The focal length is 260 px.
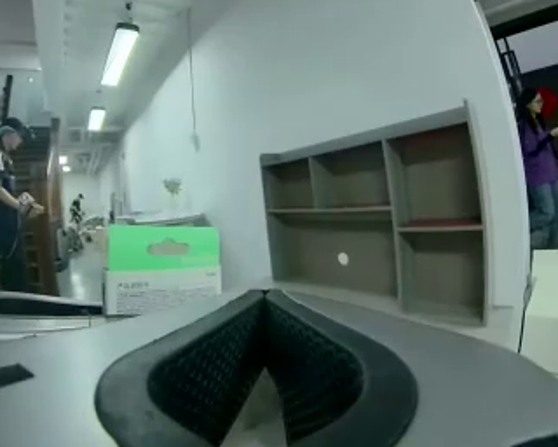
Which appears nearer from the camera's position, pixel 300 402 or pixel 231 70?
pixel 300 402

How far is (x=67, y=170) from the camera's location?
366.8 cm

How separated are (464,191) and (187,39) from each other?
2234 mm

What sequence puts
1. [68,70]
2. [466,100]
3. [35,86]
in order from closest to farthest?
[466,100]
[68,70]
[35,86]

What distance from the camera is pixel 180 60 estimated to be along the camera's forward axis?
1.900 metres

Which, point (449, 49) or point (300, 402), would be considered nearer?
point (300, 402)

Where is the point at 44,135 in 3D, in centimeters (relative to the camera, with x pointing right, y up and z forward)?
(-339.3, 108.7, 289.5)

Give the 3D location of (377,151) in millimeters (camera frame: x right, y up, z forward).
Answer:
(334, 233, 833)

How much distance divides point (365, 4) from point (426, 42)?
11.63 inches

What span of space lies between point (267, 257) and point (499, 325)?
3.405ft

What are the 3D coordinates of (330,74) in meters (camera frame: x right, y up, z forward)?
(0.205, 0.570, 0.904)

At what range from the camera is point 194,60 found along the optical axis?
1.708 m

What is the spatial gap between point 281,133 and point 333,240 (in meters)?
0.531

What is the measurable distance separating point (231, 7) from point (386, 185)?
1.457 meters

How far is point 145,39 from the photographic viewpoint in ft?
6.686

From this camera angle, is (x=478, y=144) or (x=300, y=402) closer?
(x=300, y=402)

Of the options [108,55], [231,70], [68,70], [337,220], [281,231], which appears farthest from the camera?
[68,70]

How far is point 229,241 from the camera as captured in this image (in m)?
1.670

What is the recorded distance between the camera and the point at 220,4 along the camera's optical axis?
136.7 centimetres

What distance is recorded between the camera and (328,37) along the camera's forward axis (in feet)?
2.838

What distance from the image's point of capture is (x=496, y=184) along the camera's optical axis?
0.600 meters

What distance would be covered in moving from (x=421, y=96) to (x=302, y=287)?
83.2 centimetres

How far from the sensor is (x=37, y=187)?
1.926m
